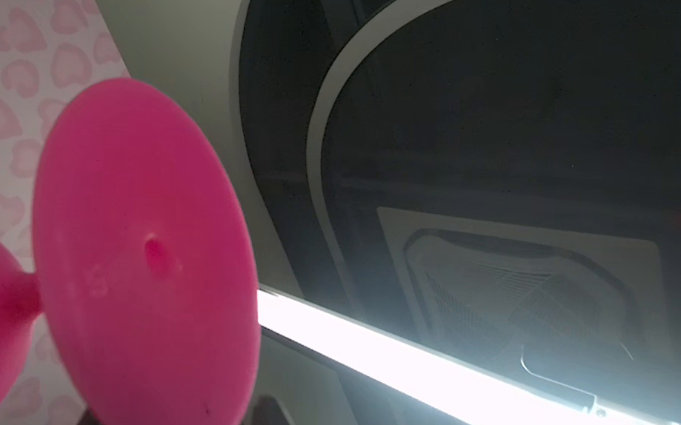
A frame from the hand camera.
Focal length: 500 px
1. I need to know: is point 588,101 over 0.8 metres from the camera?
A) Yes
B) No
A) Yes
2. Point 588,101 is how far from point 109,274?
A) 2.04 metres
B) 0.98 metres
A) 2.04 metres
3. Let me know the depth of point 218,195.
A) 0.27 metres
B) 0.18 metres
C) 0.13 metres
C) 0.13 metres
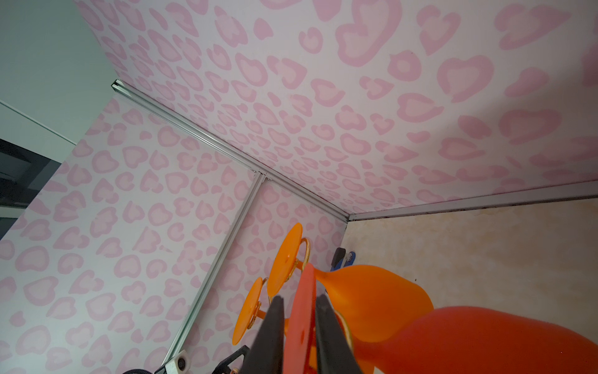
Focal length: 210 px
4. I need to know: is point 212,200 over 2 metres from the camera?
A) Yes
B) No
B) No
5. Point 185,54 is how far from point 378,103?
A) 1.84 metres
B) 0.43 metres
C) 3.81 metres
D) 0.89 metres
B) 0.43 metres
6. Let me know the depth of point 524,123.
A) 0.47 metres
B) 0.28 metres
B) 0.28 metres
